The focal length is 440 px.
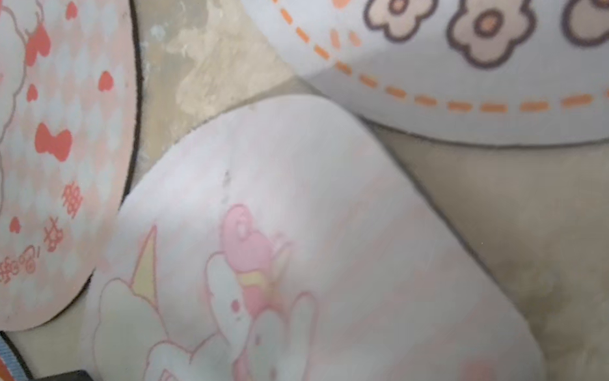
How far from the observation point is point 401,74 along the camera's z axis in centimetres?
11.0

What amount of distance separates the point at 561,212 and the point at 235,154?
0.09 m

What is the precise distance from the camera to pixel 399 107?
11.0cm

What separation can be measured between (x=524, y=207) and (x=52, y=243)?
0.583ft

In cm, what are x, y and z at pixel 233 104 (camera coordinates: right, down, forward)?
(-2.1, -2.4, 14.0)

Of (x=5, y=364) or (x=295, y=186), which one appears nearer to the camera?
(x=295, y=186)

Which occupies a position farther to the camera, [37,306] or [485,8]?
[37,306]

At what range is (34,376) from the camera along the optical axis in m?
0.20

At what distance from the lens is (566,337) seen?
0.09 meters

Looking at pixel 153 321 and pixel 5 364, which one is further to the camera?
pixel 5 364

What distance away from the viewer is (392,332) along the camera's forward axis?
9.5cm

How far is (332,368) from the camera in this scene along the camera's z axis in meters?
0.10

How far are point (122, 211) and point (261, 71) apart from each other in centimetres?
7.2

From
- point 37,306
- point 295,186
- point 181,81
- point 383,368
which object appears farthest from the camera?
point 37,306

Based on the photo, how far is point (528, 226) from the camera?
0.304ft

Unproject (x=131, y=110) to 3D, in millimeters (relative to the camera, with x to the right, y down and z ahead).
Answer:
(-60, -25, 164)

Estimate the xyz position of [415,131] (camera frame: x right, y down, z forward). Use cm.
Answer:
(2.8, -1.3, 10.7)

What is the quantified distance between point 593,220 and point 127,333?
0.15 m

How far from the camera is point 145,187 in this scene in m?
0.16

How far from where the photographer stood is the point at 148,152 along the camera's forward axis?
161 mm

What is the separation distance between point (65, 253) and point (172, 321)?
0.204 feet

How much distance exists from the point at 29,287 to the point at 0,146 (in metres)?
0.06

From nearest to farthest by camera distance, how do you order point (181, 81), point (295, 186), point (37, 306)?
point (295, 186)
point (181, 81)
point (37, 306)
